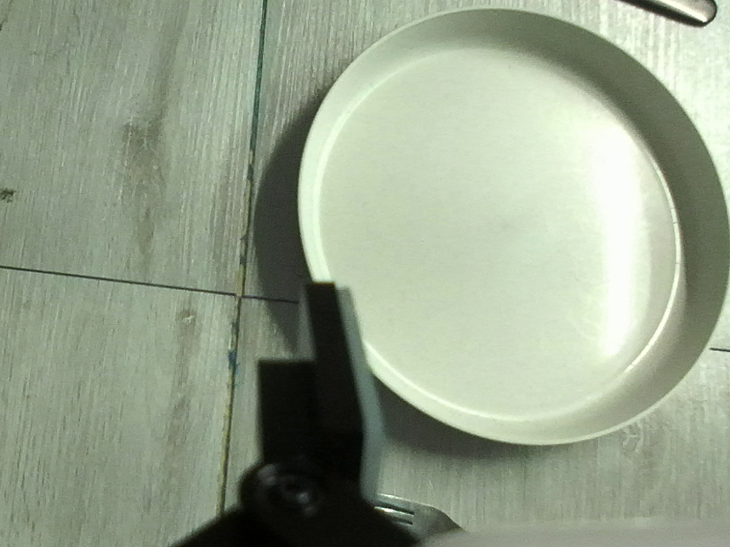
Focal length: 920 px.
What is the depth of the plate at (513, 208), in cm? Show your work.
Real span ≈ 25.1 cm
Opposite edges: (396, 32), (640, 415)
Span in pixels = √((640 − 396)² + (415 − 32)²) = 454 px
Distance from the camera = focal length × real span ÷ span in pixels = 920 × 25.1 ÷ 454 = 50.9 cm
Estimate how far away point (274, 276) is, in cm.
50.2
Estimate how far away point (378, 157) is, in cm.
52.2
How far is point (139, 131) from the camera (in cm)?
51.0
